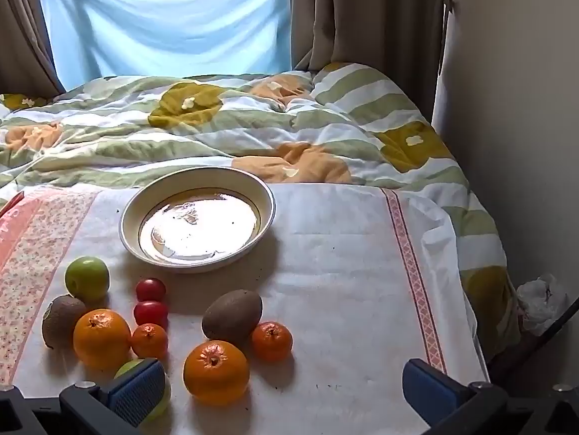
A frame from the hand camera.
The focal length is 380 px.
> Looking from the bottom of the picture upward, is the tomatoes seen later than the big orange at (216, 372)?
yes
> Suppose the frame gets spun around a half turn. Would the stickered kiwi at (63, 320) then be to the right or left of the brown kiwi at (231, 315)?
right
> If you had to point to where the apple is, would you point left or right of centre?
left
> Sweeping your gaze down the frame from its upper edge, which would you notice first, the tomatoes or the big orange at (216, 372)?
the tomatoes
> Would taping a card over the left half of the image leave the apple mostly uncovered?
no
